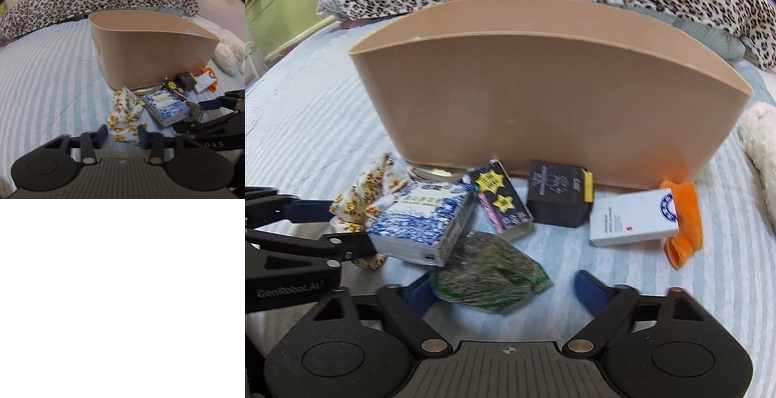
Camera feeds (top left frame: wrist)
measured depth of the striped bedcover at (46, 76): 8 in
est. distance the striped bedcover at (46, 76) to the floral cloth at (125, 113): 8 in
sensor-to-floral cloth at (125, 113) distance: 5 in
